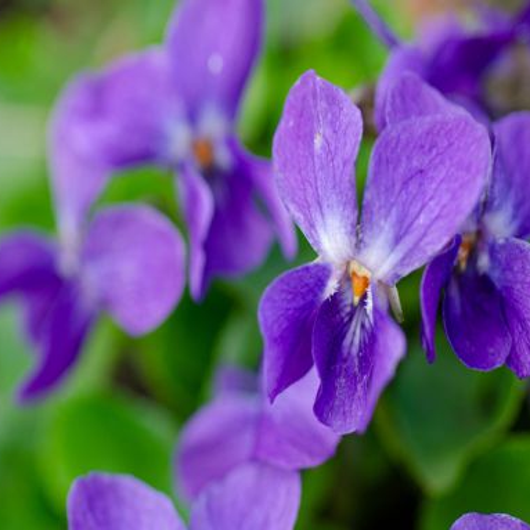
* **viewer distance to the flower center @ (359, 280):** 11.3 cm
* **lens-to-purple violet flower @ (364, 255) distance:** 11.3 cm
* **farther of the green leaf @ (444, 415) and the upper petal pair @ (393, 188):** the green leaf
